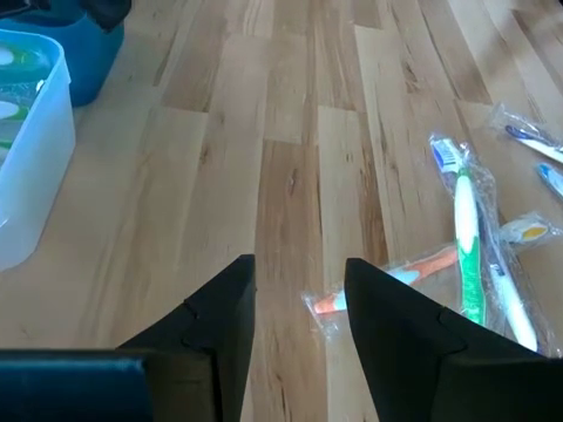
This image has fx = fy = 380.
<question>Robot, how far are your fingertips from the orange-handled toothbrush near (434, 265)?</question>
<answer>17.7 centimetres</answer>
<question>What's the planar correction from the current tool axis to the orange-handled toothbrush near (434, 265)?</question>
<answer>10.1 centimetres to the right, 6.3 centimetres down</answer>
